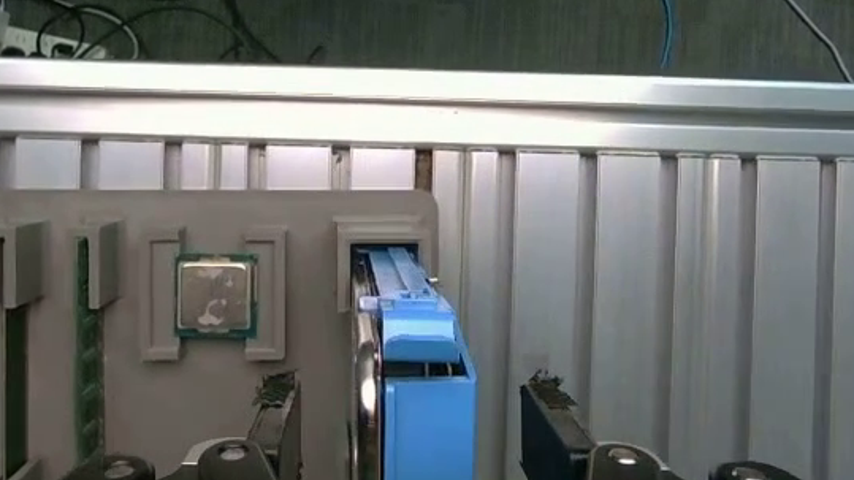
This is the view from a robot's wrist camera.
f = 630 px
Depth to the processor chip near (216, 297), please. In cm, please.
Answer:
It's about 27.7 cm away.
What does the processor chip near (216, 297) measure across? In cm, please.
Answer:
About 3.5 cm, judging by the image.
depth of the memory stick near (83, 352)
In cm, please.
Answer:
About 26.7 cm.
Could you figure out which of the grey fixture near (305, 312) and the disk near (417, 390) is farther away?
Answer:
I'd go with the grey fixture.
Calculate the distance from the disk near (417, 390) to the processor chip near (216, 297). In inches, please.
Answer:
Approximately 6.2 in.
